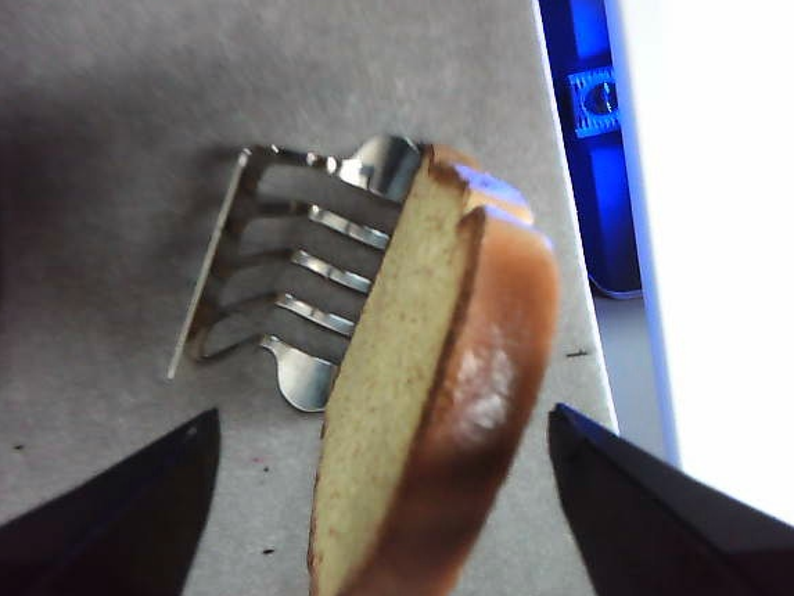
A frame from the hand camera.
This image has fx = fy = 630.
Find the gripper displacement, left-right and up-down in the camera view, that aligns it with the bread at (416, 398). A rough figure will do. 1 cm to the right and 2 cm up to line up with the bread at (416, 398).
From the jaws, how far left or right is the rack at (316, 313)? A rough figure will do. 3 cm to the left or so.
How far must the end effector move forward until its tips are level with the rack at (316, 313)? A rough figure will do. 12 cm forward.
